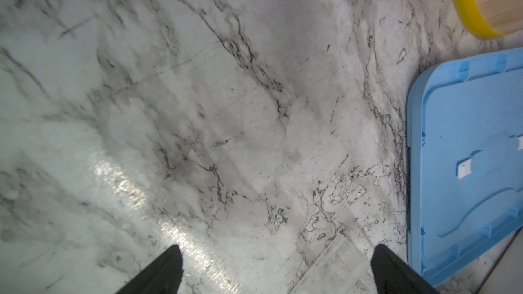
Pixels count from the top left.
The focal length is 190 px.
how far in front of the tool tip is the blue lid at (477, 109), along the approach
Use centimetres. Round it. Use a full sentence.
The gripper's remaining advance to be level with the blue lid is 16 centimetres.
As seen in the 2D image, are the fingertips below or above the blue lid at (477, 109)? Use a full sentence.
The fingertips appear below the blue lid at (477, 109) in the 2D image.
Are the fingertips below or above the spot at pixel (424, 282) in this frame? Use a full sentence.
The fingertips appear above the spot at pixel (424, 282) in the frame.
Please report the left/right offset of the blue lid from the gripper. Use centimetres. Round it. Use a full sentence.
With respect to the gripper tips, the lateral displacement of the blue lid is 25 centimetres right.
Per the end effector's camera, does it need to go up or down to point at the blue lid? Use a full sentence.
For the fingers to point right at the blue lid, the wrist-cam view says move up.
